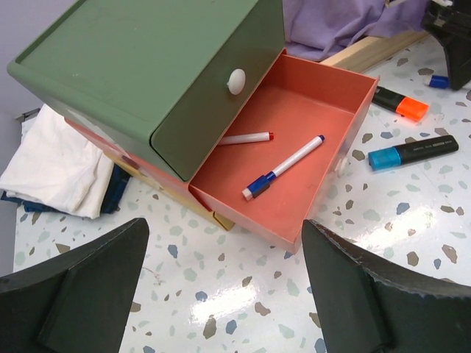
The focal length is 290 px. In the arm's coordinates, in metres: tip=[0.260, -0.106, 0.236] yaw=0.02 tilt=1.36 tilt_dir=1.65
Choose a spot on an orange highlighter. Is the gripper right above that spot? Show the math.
Orange highlighter: at (401, 104)
Spot straight below the gripper: (278, 289)
Offset right in the picture ≈ 0.189 m
Offset up in the picture ≈ 0.230 m
Picture right, in the arm's axes = (cos(yaw), sin(yaw)) = (cos(0.02), sin(0.02)) = (1.000, 0.020)
Picture up, in the arm's axes = (-sin(yaw), cos(yaw)) = (-0.020, 1.000)
Move = offset right × picture right + offset up × picture up = 0.189 × (1.000, 0.020) + 0.230 × (-0.020, 1.000) = (0.184, 0.234) m
Target = tip + move = (0.260, -0.106) + (0.184, 0.234) = (0.444, 0.128) m
Distance to move = √(0.184² + 0.234²) = 0.298 m
Lined up (within 0.02 m)? 0.298 ≥ 0.02, so no
